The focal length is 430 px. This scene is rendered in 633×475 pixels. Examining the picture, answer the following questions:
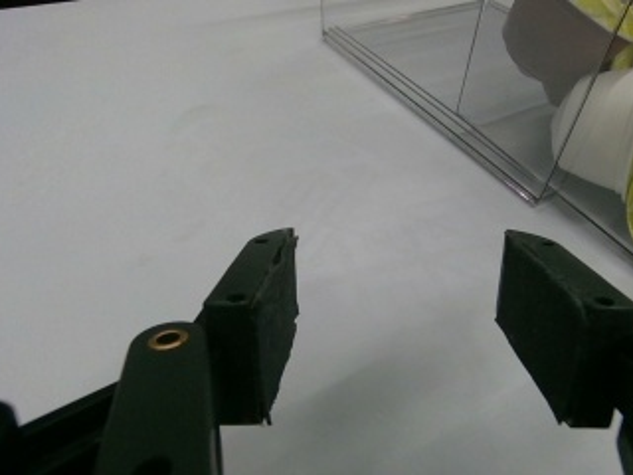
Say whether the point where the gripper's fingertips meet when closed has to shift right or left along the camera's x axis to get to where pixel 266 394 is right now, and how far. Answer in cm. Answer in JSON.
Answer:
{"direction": "left", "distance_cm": 2.8}

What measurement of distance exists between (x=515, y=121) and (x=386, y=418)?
124 millimetres

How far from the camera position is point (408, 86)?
0.221 metres

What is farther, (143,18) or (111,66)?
(143,18)

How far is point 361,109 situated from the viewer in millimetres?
227

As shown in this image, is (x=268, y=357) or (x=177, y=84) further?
(x=177, y=84)

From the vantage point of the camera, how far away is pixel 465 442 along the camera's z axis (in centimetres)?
11.3

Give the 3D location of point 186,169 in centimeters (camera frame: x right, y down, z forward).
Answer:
(-5.7, -3.0, 19.5)

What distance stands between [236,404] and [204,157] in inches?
5.86

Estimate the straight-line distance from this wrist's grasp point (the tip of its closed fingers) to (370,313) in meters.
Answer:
0.035

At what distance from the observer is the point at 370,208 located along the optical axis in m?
0.176

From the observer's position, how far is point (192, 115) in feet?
0.736

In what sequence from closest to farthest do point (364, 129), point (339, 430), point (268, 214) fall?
point (339, 430)
point (268, 214)
point (364, 129)

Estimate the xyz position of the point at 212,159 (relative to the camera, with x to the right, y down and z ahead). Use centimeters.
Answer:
(-4.7, -3.5, 20.0)

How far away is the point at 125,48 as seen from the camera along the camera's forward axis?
0.277 metres

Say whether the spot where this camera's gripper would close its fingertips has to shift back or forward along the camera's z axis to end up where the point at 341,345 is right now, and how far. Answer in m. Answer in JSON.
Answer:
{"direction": "forward", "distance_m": 0.022}

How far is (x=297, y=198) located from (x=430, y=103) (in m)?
0.086

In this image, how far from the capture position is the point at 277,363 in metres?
0.081

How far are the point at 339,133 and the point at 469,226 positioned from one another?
0.269 feet

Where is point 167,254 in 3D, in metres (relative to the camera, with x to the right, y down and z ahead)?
(-0.054, 0.006, 0.162)

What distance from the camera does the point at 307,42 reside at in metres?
0.283

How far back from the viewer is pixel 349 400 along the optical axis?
123 mm

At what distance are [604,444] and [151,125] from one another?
223 millimetres

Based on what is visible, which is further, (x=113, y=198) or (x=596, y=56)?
(x=113, y=198)

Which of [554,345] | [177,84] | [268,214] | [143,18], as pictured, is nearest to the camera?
[554,345]

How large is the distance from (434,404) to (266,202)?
0.333 ft

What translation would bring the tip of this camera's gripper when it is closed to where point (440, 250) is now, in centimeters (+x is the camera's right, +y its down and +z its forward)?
(2.7, -0.3, 4.7)
